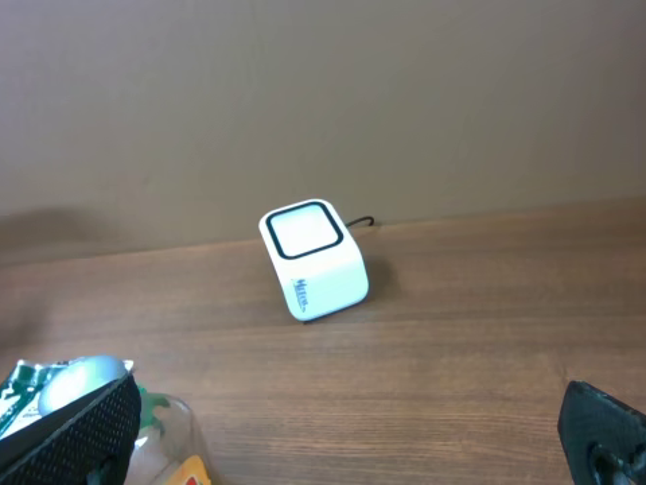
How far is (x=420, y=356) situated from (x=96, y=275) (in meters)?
0.549

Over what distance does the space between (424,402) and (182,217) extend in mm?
512

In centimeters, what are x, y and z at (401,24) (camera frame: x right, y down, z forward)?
(9.3, -25.6, 50.7)

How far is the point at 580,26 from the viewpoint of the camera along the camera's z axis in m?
0.465

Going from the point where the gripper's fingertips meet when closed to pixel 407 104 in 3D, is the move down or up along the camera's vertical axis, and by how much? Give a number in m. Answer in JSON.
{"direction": "up", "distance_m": 0.210}

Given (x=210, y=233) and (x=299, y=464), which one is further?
(x=210, y=233)

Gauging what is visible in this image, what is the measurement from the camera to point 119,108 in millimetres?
642

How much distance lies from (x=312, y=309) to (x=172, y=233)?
1.217ft

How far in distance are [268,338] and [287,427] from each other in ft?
0.400

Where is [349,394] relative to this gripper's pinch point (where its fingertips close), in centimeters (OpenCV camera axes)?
(1.6, 8.8, 25.8)

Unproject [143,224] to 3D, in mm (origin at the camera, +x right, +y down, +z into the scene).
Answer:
(-293, -30, 733)

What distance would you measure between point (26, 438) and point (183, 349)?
1.363 feet

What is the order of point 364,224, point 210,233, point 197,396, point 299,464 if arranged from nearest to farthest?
1. point 299,464
2. point 197,396
3. point 364,224
4. point 210,233

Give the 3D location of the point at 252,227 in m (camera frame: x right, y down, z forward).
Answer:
(-0.109, -0.024, 0.688)

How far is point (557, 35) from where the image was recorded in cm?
47.4

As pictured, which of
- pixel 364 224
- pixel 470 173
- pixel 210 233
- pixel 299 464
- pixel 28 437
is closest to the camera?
pixel 28 437

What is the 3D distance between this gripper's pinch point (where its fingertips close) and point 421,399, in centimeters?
25.9

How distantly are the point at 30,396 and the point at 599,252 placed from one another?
23.09 inches

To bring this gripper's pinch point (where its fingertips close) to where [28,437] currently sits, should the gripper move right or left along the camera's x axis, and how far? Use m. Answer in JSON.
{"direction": "left", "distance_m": 0.051}

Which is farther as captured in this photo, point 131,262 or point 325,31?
point 131,262

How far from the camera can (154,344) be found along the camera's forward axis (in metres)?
0.485

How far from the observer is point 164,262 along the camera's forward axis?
2.259 feet

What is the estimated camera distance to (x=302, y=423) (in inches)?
13.21

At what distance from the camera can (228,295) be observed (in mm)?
548

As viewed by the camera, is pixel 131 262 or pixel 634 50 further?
pixel 131 262

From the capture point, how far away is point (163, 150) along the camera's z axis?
2.161 feet

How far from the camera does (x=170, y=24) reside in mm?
569
